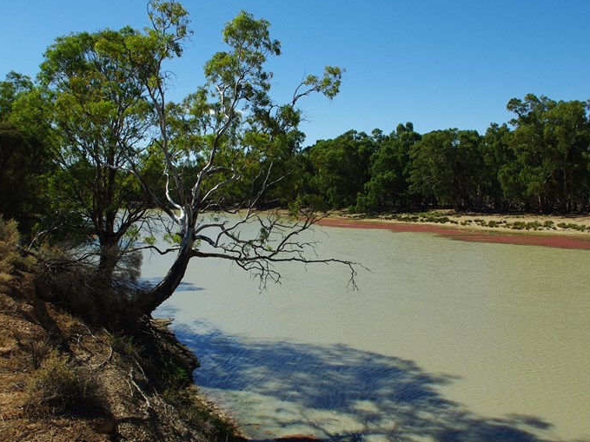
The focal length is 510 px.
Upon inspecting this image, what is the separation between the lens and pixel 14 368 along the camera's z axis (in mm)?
5842

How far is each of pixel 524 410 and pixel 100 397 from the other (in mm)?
7681

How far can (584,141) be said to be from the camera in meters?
49.7

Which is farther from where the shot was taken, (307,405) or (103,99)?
(103,99)

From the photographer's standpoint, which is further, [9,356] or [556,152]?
[556,152]

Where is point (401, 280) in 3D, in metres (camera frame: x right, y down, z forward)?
(4.79, 2.69, 22.48)

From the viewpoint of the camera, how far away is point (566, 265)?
25.9 meters

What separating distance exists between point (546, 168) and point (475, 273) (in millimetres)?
31818

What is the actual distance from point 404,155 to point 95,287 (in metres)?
62.9

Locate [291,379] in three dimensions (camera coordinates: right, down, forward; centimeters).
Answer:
(-7, 348, 1099)

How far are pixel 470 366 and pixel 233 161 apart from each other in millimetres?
7255

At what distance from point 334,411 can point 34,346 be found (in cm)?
538

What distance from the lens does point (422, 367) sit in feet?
38.1

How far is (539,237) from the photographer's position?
39815 millimetres

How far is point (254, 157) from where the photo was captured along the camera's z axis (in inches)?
445

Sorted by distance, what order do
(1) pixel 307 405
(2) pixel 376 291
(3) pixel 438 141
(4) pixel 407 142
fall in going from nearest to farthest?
(1) pixel 307 405 < (2) pixel 376 291 < (3) pixel 438 141 < (4) pixel 407 142

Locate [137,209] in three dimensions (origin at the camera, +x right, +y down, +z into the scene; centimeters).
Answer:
(-430, -31, 1394)

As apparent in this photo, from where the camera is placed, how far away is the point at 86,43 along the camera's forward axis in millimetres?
13752

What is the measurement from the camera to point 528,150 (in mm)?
52051

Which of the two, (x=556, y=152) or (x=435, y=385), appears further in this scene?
(x=556, y=152)

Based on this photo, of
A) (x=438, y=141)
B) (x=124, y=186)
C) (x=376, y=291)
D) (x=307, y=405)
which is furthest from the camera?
(x=438, y=141)

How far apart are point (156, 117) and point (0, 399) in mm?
8492

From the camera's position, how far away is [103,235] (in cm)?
1346
